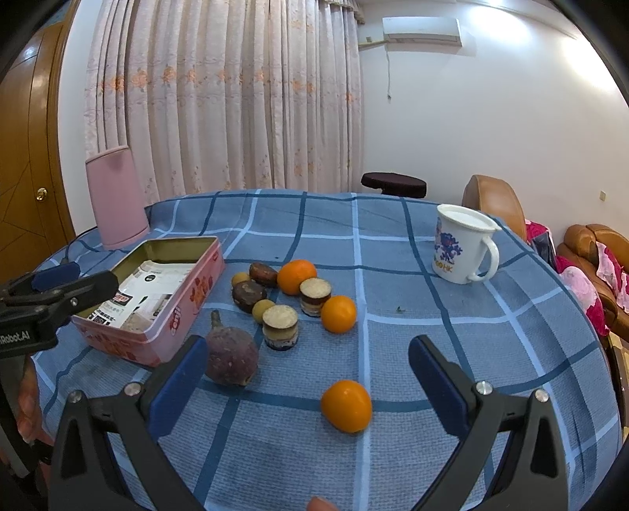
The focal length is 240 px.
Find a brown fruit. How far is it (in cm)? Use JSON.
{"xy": [247, 293], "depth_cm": 25.7}
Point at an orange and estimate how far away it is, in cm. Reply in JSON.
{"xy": [346, 403], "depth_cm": 14.2}
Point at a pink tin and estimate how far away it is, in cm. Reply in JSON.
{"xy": [151, 346], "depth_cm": 17.2}
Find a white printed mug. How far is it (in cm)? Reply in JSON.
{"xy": [464, 233], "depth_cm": 26.3}
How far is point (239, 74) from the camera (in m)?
1.041
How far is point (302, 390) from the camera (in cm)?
17.9
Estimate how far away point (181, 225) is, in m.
0.493
